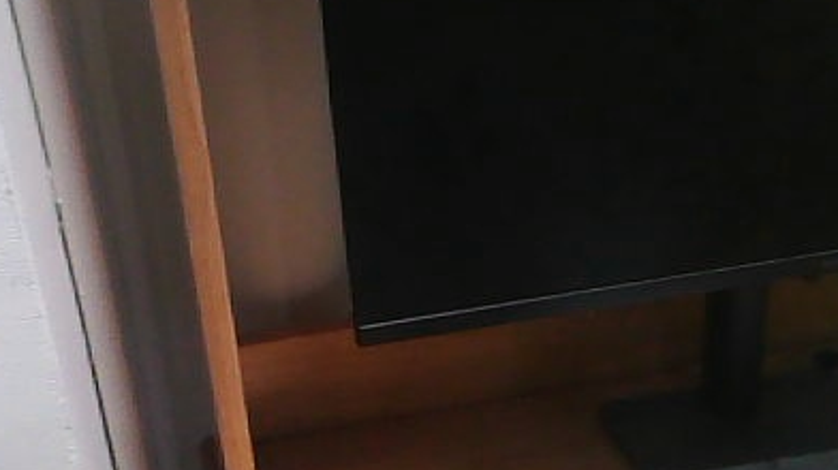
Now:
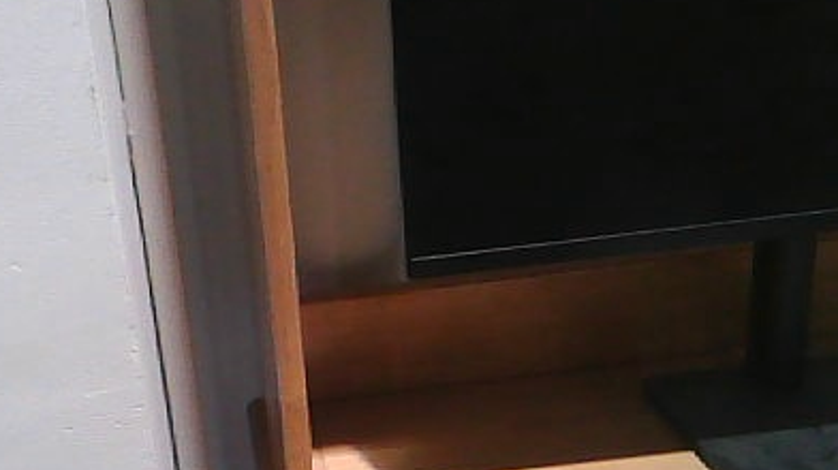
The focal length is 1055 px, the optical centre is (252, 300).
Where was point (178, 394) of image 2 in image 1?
out of view
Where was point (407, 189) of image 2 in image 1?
[353, 252]
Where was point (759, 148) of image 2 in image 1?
[713, 195]
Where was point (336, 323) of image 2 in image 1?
[284, 362]
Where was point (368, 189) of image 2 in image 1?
[315, 223]
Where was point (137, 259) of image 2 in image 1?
[72, 352]
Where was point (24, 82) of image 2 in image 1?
out of view
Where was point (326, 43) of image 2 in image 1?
[265, 78]
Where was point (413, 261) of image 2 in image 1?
[361, 325]
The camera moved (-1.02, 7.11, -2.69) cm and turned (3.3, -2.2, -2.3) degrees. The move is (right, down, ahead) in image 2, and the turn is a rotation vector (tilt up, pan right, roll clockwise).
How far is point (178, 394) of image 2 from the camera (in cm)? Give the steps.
Same point in image 1: out of view, so can't triangulate
Depth ~ 59.9 cm
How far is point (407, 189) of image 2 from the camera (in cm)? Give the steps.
Same point in image 1: (353, 252)
Lens distortion: small
Corrected for the turn = (353, 252) rotated by (-3.3, 2.2, 2.3) degrees = (395, 318)
Shift in y = 318 - 189 = 129 px
Pixels from centre = 318 - 300 = 18 px
Depth = (focal length * move down - pixels from centre * move ahead) / shift = (1055 * 7.11 - 18 * (-2.69)) / 129 = (7501.05 - (-48.42)) / 129 = 7549.47 / 129 = 58.5 cm
